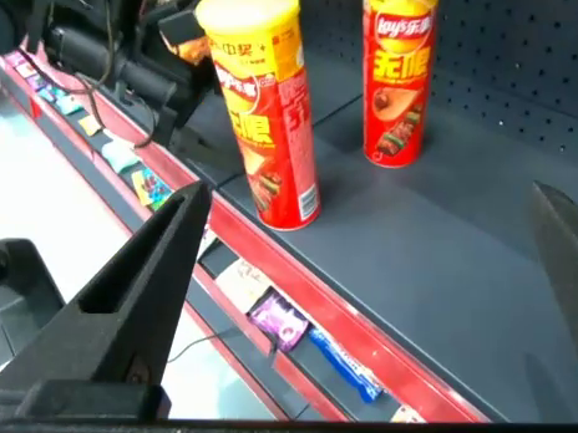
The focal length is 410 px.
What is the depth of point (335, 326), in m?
0.362
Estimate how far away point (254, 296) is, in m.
0.823
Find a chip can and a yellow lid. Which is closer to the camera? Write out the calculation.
Chip can: at (399, 4), depth ≈ 32.6 cm
Yellow lid: at (243, 9), depth ≈ 26.0 cm
Depths: 26.0 < 32.6
Answer: yellow lid
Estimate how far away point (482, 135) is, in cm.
49.0
